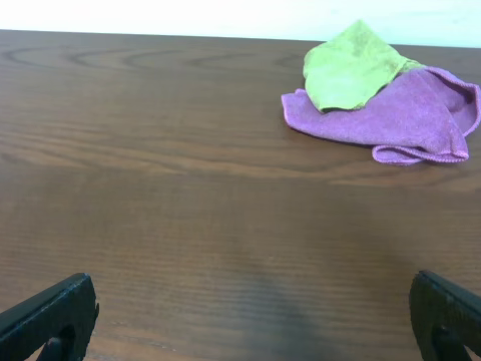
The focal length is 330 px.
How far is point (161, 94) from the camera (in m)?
0.436
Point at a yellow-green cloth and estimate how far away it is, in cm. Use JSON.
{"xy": [354, 64], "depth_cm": 41.4}
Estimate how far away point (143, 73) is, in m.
0.478
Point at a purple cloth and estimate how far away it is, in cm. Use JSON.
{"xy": [416, 120], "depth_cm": 31.6}
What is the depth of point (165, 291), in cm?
24.0
